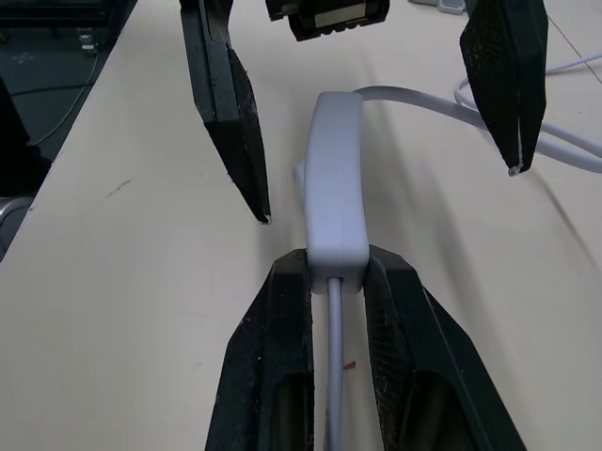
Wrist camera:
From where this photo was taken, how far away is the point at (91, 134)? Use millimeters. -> Its depth is about 226 millimeters.
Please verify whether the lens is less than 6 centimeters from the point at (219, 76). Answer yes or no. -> No
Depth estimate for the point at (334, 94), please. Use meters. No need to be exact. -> Somewhere near 0.12 meters.
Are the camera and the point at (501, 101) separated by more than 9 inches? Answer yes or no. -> No
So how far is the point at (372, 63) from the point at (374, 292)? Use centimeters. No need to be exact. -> Straight line: 26 centimeters.
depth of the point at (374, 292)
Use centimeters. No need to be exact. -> Maybe 8 centimeters.
